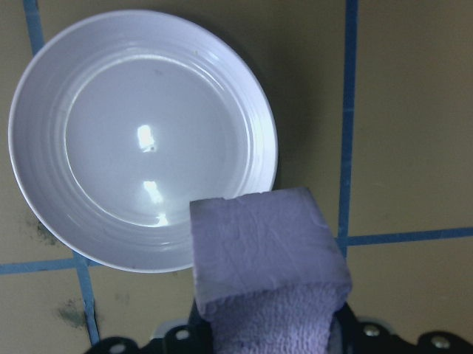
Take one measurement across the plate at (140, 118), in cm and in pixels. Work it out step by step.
Physical size ~ 19.4 cm
Edges: (46, 225), (229, 47)
Size in pixels = sqrt((229 - 46)**2 + (225 - 47)**2) = 255 px
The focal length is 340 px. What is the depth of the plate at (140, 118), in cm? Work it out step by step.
Depth = focal length * physical size / size in pixels = 340 * 19.4 / 255 = 25.9 cm
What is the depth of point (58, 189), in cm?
27.1
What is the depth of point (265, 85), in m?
0.275
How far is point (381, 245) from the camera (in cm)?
32.5
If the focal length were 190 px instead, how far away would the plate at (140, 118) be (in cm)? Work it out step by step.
Depth = focal length * physical size / size in pixels = 190 * 19.4 / 255 = 14.5 cm
